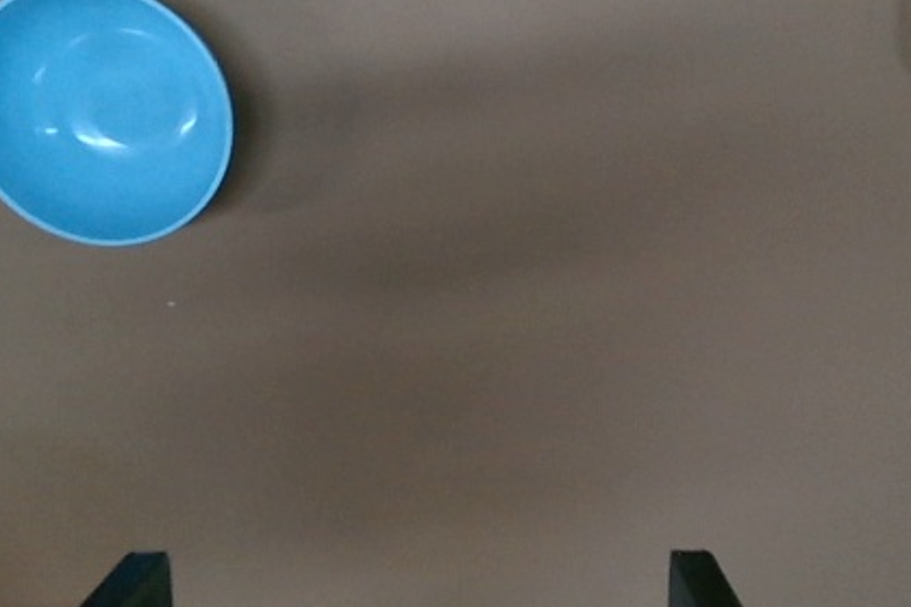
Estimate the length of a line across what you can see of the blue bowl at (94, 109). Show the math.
Real span ≈ 13.2 cm
Opposite edges: (4, 200), (183, 22)
Apparent span = √((183 - 4)² + (200 - 22)²) = 252 px
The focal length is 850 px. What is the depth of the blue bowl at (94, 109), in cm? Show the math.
Distance = focal length × real span / apparent span = 850 × 13.2 / 252 = 44.5 cm
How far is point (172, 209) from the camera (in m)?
0.460
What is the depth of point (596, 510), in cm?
57.7
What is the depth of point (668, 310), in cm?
52.9
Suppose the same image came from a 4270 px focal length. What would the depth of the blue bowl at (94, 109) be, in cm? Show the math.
Distance = focal length × real span / apparent span = 4270 × 13.2 / 252 = 223.7 cm
